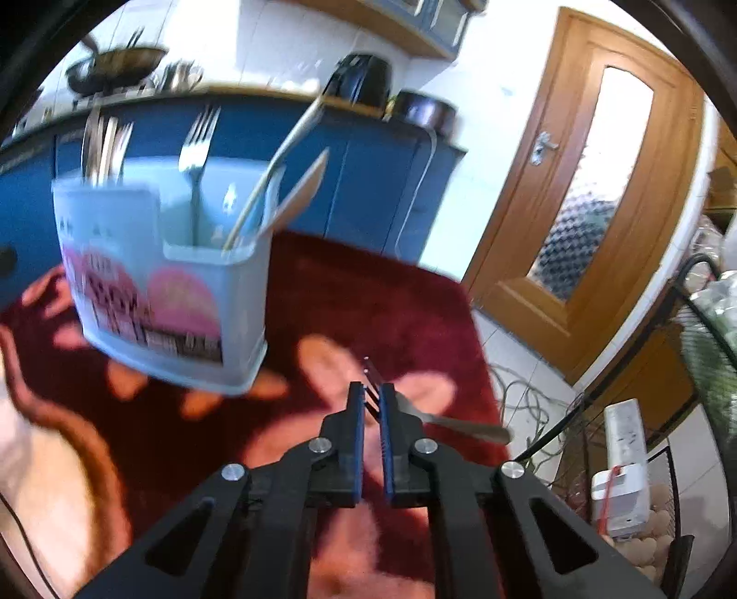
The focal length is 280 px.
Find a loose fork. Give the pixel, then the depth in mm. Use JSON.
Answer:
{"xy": [442, 419], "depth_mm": 206}

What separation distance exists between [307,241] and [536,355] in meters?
1.413

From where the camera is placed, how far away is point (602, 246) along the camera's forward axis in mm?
940

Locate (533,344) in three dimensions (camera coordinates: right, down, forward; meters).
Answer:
(0.887, 0.137, 1.340)

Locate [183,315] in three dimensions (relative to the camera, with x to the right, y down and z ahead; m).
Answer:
(-0.108, -0.002, 0.138)

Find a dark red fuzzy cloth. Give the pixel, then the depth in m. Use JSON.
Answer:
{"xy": [369, 295], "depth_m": 0.321}

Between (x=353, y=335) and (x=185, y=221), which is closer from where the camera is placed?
(x=185, y=221)

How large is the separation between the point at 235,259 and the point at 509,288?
4.808ft

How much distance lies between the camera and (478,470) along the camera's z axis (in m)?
0.068

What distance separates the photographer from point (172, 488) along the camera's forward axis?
0.352ft

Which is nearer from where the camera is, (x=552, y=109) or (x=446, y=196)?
(x=552, y=109)

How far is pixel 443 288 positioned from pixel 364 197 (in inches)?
29.97

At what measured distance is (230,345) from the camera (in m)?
0.157

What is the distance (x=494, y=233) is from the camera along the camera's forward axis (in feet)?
4.263

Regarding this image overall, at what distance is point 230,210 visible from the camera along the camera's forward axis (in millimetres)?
159

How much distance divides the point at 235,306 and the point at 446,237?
4.990 feet

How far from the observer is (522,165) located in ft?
3.500

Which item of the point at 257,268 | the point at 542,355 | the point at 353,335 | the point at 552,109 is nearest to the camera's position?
the point at 257,268

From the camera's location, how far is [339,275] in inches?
13.42
